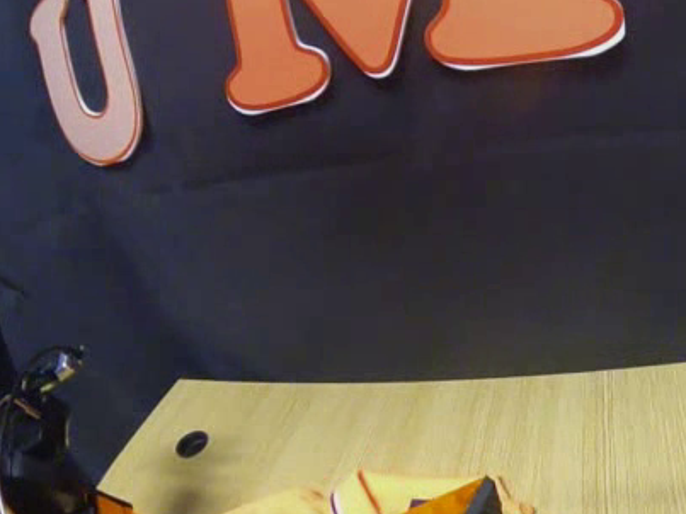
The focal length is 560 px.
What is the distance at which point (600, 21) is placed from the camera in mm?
320

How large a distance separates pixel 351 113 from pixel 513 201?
0.166 m

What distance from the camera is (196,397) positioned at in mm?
812

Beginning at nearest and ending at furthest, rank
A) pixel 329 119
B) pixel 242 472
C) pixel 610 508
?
pixel 610 508, pixel 329 119, pixel 242 472

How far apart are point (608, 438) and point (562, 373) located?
0.127 metres

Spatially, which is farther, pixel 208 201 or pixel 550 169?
pixel 208 201

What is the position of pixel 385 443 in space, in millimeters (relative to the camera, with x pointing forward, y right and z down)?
(569, 32, 224)

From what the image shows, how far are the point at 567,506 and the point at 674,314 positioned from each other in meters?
0.238

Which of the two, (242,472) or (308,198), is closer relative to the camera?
(308,198)

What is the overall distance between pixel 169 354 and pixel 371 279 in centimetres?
42.8

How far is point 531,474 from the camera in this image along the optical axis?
0.443m

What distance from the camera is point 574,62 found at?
0.349m

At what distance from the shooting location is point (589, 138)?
381mm

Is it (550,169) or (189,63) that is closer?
(550,169)

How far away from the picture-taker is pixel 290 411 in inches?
27.34

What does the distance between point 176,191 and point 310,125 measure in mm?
206

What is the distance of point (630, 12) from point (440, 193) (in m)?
0.234

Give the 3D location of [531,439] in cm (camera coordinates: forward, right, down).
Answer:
(48.5, 17.1, 20.4)

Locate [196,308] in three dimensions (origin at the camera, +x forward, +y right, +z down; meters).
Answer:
(0.717, -0.204, 0.073)

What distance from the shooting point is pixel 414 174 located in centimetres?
47.2

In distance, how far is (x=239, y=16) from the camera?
44.8cm

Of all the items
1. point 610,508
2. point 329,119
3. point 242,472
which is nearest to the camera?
point 610,508

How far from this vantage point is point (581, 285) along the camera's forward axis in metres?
0.473
